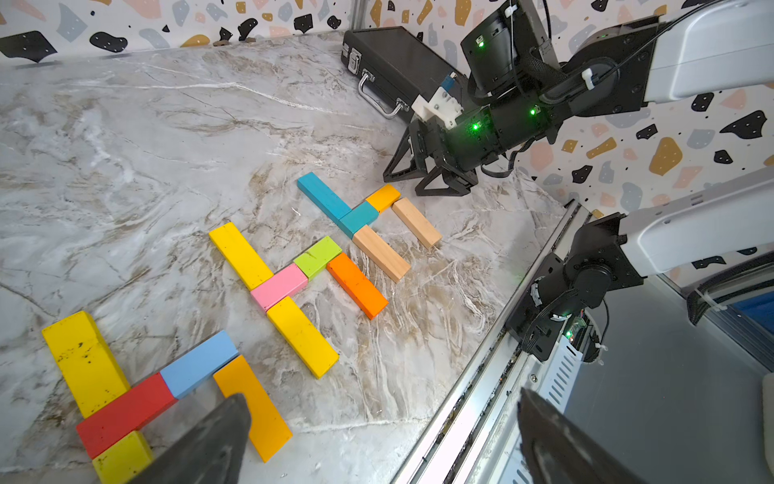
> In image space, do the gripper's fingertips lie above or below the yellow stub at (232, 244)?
below
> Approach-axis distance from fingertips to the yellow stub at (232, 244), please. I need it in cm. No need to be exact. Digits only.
23
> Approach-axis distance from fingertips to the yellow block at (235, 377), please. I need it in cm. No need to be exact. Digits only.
12
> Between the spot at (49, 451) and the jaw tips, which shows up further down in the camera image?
the spot at (49, 451)
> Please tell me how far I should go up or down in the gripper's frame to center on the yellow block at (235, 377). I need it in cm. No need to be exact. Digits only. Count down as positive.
13
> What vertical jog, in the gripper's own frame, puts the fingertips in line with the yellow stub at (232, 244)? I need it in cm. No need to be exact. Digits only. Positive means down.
5
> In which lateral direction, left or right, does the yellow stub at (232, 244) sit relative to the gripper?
left
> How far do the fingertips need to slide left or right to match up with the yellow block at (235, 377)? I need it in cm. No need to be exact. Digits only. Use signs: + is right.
-14
